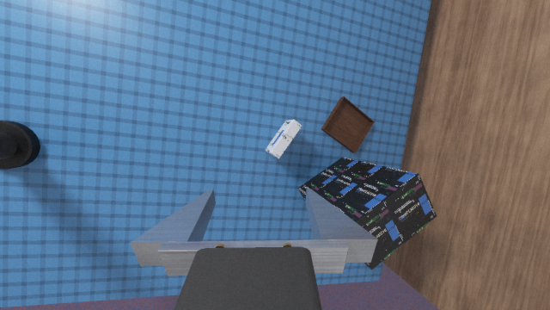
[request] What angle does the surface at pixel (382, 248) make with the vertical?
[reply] 90 degrees
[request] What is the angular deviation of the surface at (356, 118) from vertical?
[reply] 89 degrees
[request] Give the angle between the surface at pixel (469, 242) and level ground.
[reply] 90 degrees
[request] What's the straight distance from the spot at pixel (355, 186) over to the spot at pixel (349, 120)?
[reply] 22 centimetres
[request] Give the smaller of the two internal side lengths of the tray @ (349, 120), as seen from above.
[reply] 10 centimetres
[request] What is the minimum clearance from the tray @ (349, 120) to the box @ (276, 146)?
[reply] 8 centimetres
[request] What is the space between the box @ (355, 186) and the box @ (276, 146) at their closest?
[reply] 12 centimetres
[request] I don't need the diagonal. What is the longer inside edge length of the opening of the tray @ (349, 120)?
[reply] 12 centimetres
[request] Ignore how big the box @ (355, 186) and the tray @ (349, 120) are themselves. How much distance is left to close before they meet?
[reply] 3 centimetres
